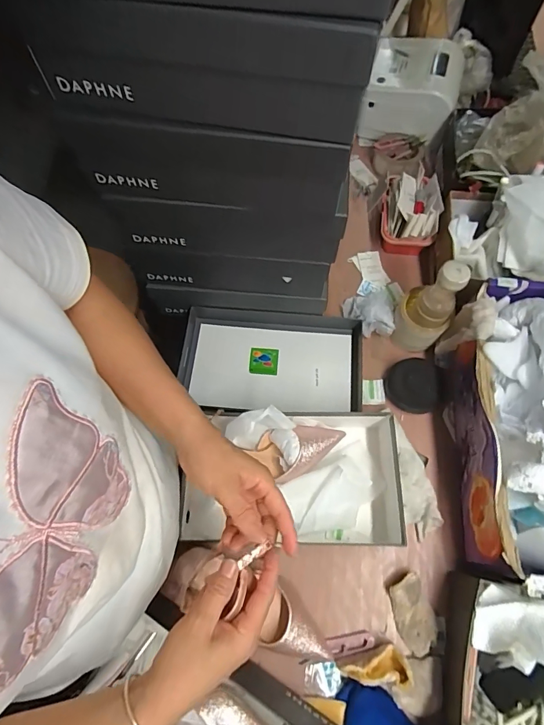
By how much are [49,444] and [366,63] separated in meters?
0.363

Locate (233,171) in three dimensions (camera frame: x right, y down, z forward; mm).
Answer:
(-41, -205, 428)

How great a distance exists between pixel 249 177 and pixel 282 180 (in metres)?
0.037

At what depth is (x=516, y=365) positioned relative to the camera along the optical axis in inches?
21.55

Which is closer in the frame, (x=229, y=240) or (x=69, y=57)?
(x=69, y=57)

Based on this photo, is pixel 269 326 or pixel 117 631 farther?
pixel 269 326

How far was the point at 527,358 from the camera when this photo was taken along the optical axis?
0.558m

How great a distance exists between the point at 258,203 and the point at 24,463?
1.183 feet

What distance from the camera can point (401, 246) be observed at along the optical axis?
753 millimetres

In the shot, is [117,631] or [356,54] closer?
[356,54]

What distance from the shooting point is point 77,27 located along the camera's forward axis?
0.323 meters

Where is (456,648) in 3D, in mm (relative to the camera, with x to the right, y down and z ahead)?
(243, 376, 525)

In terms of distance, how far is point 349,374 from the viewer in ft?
2.228

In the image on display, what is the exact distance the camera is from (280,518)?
0.383 m

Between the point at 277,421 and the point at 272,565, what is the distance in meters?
0.225

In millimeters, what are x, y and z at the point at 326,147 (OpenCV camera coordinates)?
(52, -206, 382)

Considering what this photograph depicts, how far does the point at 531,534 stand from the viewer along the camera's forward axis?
0.460 m

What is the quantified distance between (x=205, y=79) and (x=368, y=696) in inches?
27.82

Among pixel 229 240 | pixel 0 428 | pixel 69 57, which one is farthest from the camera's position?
pixel 229 240

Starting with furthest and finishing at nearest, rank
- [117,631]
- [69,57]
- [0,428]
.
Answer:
[117,631] > [69,57] > [0,428]

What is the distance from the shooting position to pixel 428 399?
0.630 metres

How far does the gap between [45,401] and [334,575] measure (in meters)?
0.490

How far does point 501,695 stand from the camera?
17.69 inches
